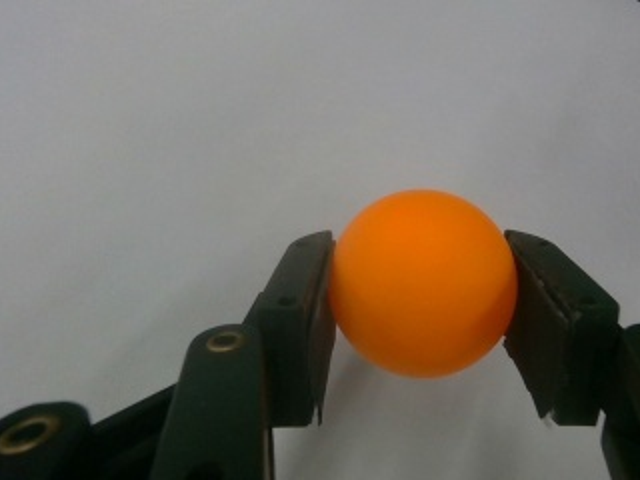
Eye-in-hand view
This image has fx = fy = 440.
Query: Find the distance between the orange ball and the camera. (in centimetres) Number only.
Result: 6.9
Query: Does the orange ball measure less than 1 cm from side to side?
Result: no
